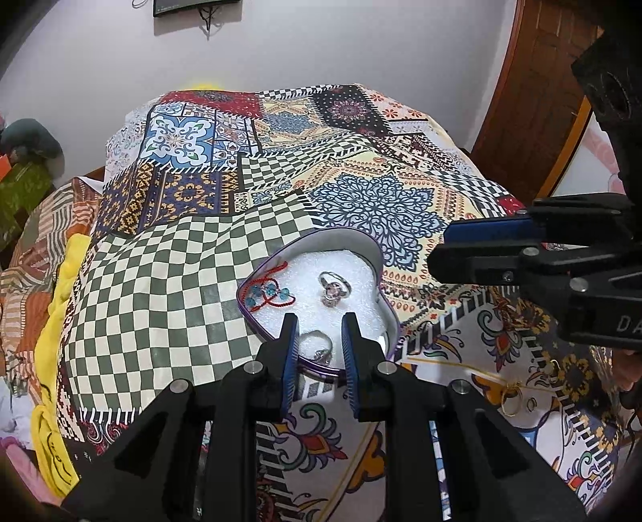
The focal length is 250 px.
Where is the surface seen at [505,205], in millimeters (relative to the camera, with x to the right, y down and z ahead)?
(266, -77, 279)

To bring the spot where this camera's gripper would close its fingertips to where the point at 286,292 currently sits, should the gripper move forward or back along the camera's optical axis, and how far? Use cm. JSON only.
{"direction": "forward", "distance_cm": 2.8}

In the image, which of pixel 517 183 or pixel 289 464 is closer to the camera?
pixel 289 464

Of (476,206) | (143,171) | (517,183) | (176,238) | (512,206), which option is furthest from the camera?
(517,183)

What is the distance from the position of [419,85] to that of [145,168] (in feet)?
5.444

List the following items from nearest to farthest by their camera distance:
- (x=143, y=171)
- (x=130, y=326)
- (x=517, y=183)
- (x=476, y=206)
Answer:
(x=130, y=326)
(x=476, y=206)
(x=143, y=171)
(x=517, y=183)

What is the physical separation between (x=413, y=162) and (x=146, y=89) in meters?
1.240

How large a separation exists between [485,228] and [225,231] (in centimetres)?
21.4

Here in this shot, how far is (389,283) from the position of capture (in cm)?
18.9

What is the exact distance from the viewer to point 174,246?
192 mm

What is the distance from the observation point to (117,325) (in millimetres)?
134

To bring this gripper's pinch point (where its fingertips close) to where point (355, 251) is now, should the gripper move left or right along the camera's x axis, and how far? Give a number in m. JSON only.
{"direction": "right", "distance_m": 0.024}

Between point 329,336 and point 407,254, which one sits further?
point 407,254

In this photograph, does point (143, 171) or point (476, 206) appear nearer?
point (476, 206)

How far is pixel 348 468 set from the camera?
104 millimetres

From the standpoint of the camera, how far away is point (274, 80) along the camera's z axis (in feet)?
3.265

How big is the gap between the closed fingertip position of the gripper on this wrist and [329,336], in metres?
0.016

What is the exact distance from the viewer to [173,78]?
0.771 m

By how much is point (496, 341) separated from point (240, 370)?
0.154 m

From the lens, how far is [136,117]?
304mm

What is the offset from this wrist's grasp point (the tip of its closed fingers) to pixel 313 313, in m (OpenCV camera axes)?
(-0.005, 0.000, 0.021)

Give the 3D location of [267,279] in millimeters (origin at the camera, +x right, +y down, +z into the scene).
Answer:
(-36, 14, 161)

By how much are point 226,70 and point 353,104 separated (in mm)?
793

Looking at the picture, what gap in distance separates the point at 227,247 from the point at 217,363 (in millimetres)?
97

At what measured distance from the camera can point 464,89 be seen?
130.4cm

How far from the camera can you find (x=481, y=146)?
62.86 inches

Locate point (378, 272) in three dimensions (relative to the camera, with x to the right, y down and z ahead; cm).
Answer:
(3.7, 0.9, 15.7)
